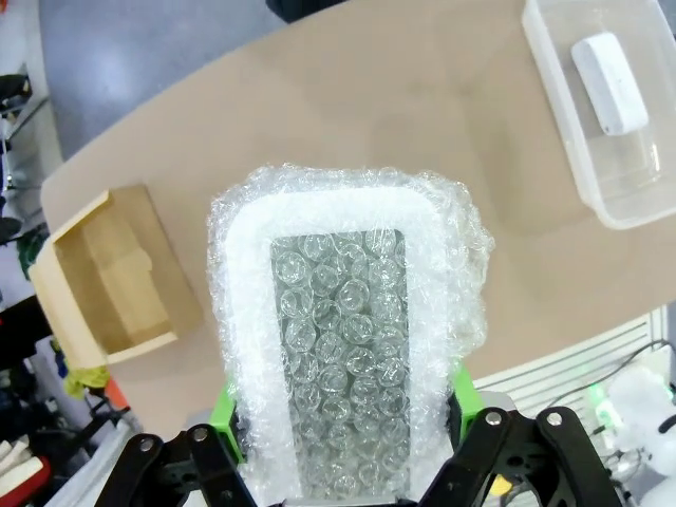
1. Estimate how far point (515, 316) lies from point (319, 98) in the physical scene.
approx. 42.1 cm
2. Estimate how far point (137, 266) lies from point (404, 36) in the physical scene.
approx. 55.7 cm
3. Estimate how far point (233, 369) lies from point (175, 315) in the physical scene.
approx. 48.2 cm
